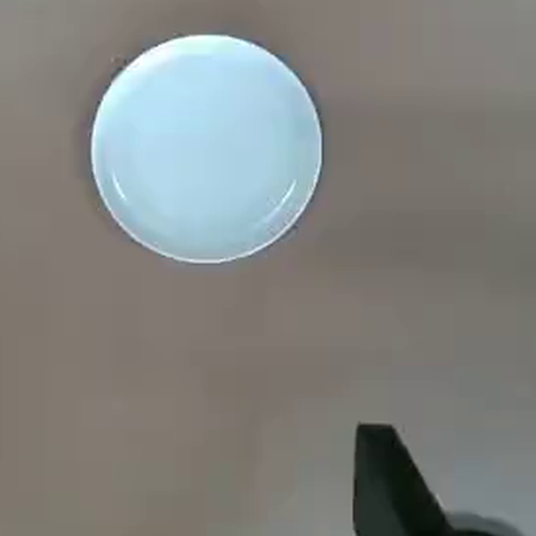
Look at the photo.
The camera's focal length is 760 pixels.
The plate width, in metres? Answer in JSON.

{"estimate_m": 0.183}

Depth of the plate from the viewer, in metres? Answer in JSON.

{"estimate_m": 0.612}

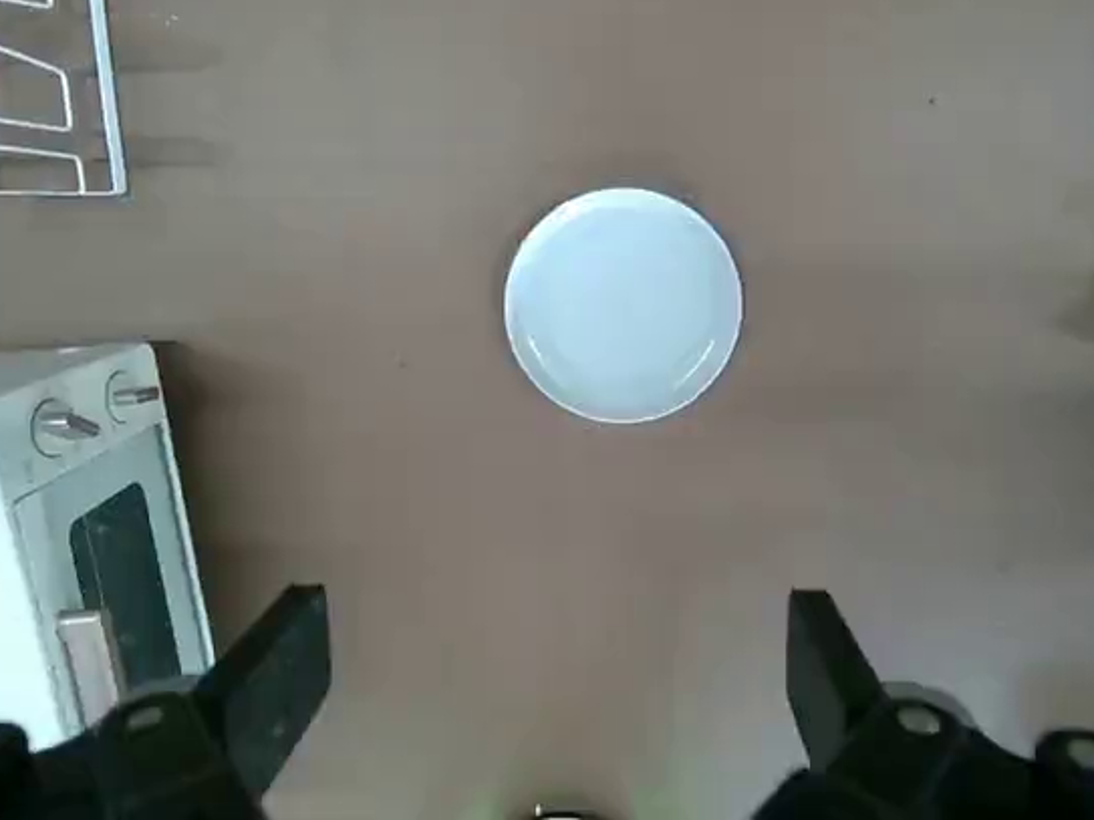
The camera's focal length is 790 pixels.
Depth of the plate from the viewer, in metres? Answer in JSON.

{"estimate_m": 0.615}

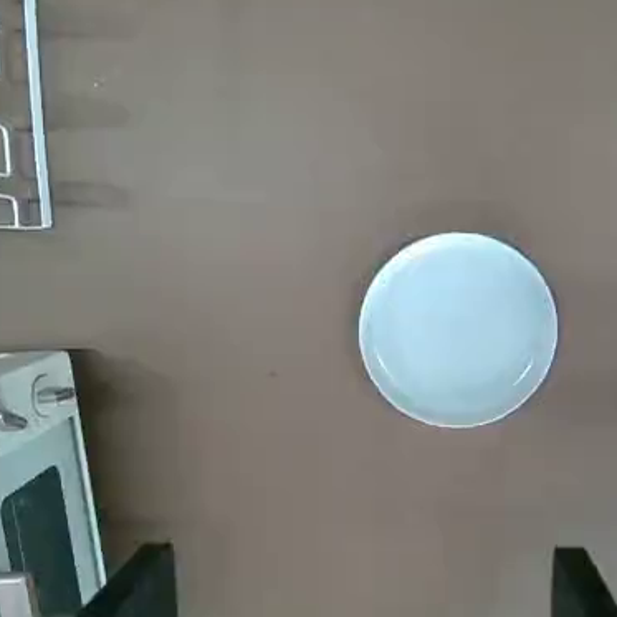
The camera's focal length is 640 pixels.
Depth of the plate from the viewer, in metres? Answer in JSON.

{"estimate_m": 0.604}

